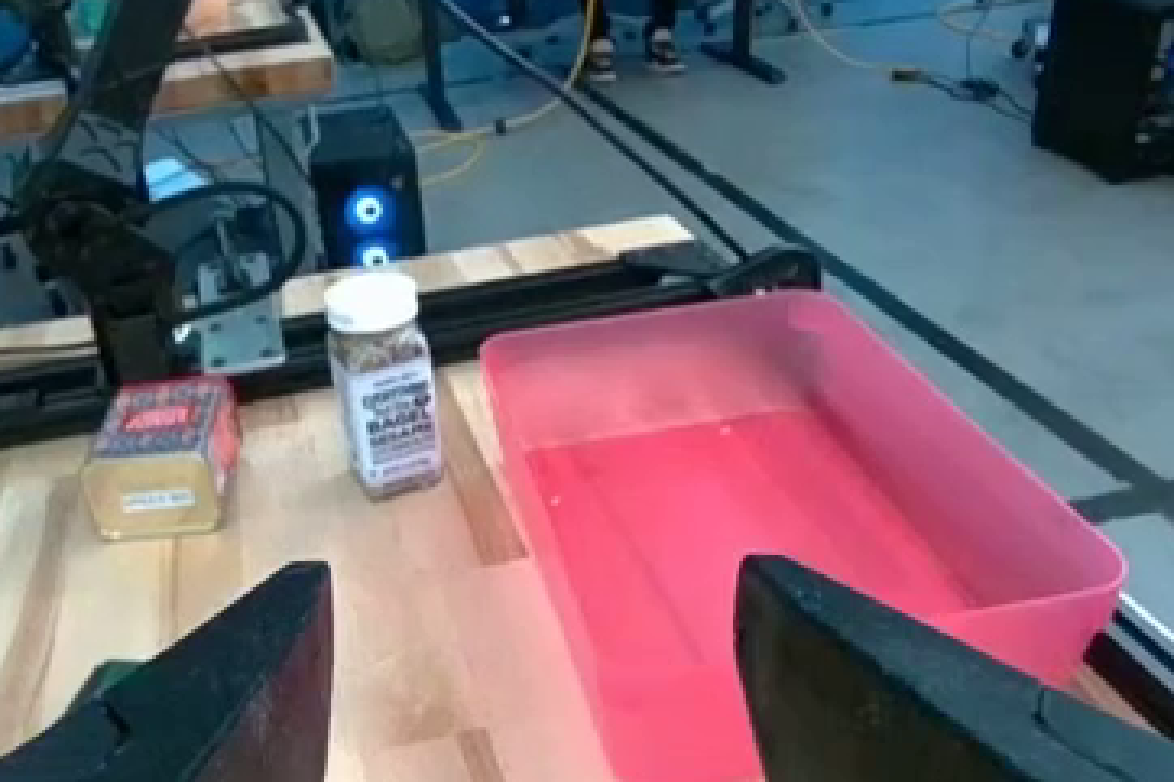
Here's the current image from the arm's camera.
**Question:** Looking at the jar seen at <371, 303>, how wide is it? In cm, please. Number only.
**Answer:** 4.7

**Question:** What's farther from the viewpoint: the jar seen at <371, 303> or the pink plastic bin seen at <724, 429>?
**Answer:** pink plastic bin

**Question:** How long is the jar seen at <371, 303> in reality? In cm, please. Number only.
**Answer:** 11.6

